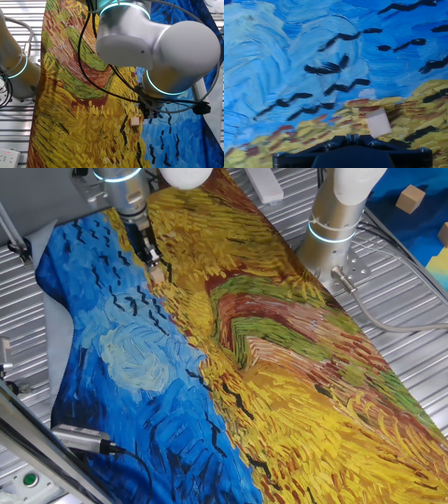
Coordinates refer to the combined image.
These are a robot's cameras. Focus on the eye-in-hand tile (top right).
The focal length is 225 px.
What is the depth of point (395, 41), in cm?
33.7
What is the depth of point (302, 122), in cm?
35.5
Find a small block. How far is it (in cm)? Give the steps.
Pixel: (377, 123)
Edge pixels: (374, 111), (382, 134)
Apparent size = √((382 - 374)² + (134 - 111)²) = 24 px
Actual size ≈ 3.6 cm
Depth = focal length × actual size / apparent size = 225 × 3.6 / 24 = 33.8 cm
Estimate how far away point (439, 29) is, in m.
0.33
